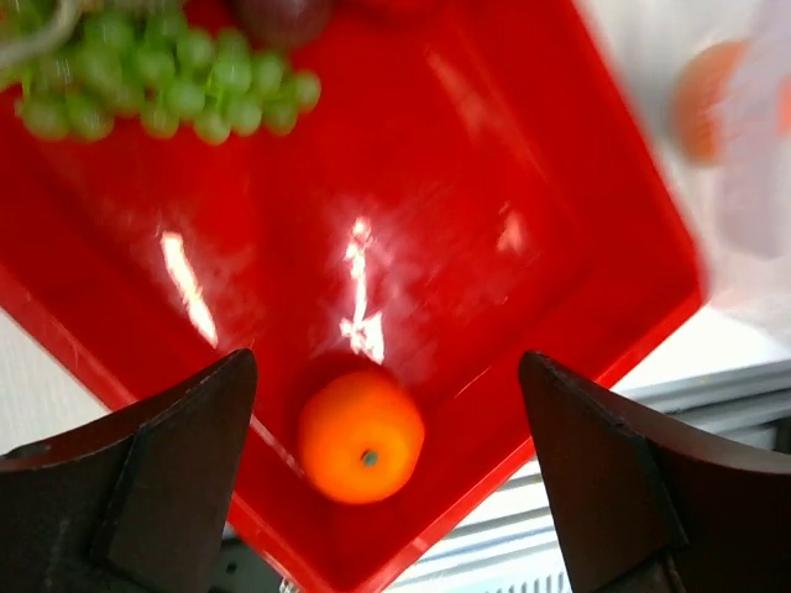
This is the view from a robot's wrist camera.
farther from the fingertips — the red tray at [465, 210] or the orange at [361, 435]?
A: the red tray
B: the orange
A: the red tray

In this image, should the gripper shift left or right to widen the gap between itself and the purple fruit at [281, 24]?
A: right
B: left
A: right

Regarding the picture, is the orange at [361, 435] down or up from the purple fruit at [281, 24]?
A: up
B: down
B: down

